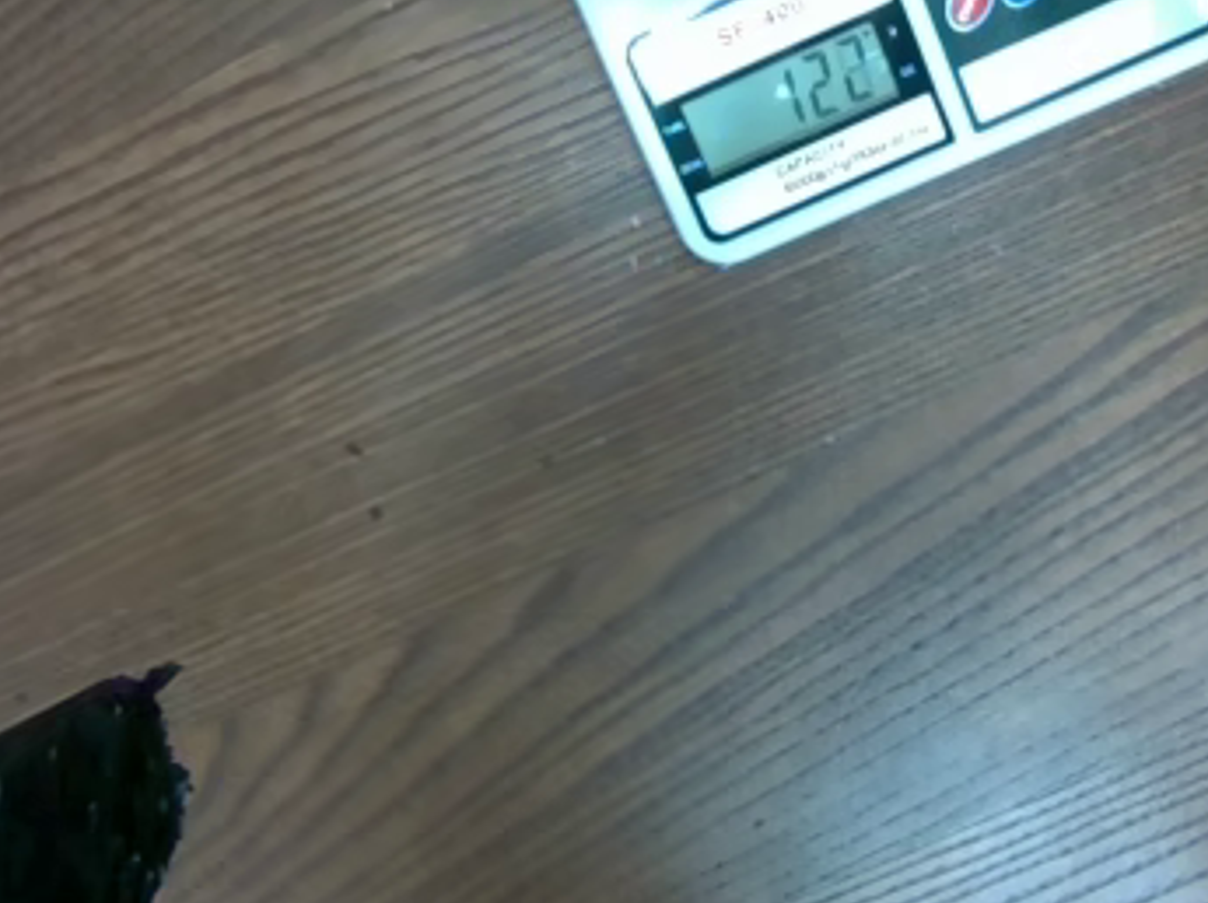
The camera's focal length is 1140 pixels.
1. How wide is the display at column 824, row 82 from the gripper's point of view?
Maybe 0.8 inches.
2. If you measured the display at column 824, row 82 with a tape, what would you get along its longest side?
Approximately 2.0 inches.
